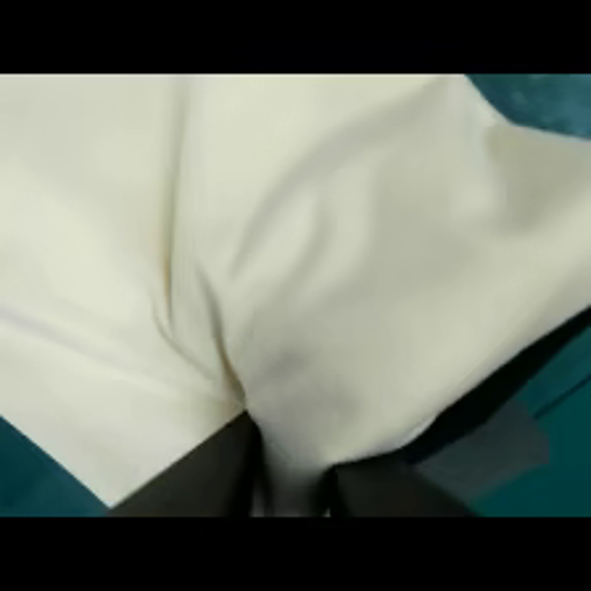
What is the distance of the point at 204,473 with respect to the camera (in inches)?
4.83

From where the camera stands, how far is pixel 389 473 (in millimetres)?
122

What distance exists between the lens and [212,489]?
4.62 inches

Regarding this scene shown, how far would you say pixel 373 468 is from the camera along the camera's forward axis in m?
0.125
